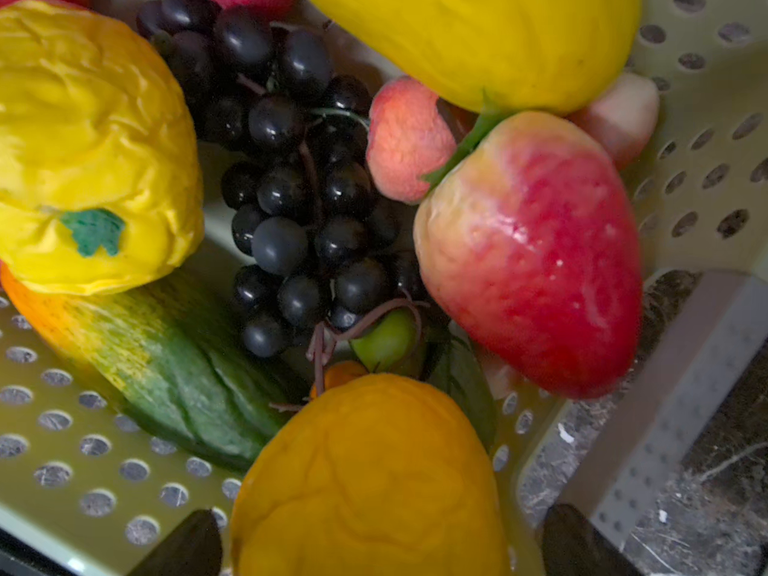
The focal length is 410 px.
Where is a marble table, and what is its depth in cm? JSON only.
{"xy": [745, 440], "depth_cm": 17.7}
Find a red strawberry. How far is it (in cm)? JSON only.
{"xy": [532, 252], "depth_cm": 9.6}
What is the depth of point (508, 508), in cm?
12.2
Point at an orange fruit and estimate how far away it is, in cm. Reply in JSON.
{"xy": [369, 472], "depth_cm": 8.8}
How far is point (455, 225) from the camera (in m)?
0.104
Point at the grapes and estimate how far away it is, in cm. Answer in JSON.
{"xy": [300, 190], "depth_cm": 13.4}
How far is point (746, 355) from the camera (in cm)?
9.1
